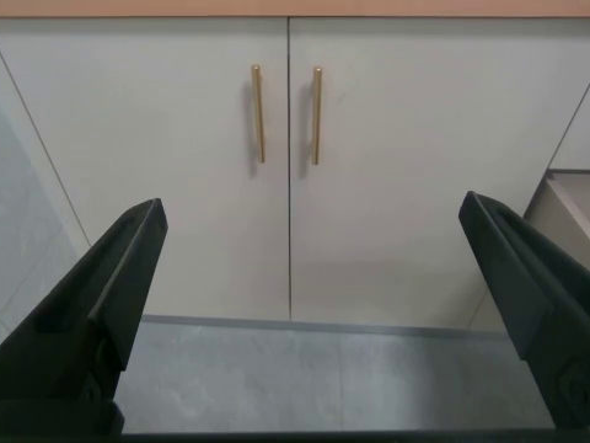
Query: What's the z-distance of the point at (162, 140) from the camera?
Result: I'd say 61.4cm.
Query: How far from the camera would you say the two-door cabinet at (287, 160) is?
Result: That's 62.9cm.
